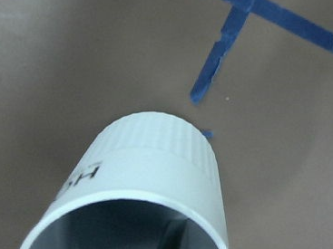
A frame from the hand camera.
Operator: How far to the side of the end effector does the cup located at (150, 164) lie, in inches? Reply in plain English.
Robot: The off-center distance of the cup located at (150, 164) from the gripper centerline is 1.8 in left.
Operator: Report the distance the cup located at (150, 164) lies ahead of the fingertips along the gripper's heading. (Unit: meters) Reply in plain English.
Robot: For the fingertips to be even with the cup located at (150, 164), the arm must advance 0.019 m.
